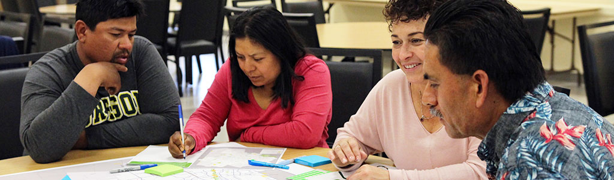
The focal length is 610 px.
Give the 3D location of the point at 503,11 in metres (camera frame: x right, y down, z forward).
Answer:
(0.31, -0.12, 0.98)

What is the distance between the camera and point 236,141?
82.2 inches

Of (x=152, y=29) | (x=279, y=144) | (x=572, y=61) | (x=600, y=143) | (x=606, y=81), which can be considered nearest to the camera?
(x=600, y=143)

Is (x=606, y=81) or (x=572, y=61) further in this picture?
(x=572, y=61)

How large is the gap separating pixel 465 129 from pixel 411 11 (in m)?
0.65

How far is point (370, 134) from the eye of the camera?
186 centimetres

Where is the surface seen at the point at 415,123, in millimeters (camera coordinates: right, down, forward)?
(307, 96, 1725)

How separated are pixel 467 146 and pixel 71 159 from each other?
1.16 metres

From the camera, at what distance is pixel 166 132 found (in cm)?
205

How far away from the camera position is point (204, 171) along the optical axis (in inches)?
65.4

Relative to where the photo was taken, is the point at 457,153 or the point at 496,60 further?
the point at 457,153

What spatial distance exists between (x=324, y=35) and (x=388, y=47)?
29.1 inches

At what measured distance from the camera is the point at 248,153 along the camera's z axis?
187cm

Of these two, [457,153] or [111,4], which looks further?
[111,4]

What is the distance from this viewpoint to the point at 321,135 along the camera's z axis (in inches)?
82.4

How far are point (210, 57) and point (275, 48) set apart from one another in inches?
244

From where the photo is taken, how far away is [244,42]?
2070mm

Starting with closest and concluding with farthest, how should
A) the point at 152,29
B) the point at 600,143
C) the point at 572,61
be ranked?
the point at 600,143 < the point at 152,29 < the point at 572,61

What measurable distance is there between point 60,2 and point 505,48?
900 centimetres

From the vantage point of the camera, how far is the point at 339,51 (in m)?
2.30

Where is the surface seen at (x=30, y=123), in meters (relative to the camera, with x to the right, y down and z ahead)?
(-0.84, 0.10, 1.86)

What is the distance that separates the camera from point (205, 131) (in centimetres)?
205

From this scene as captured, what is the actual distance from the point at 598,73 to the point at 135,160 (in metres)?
2.13
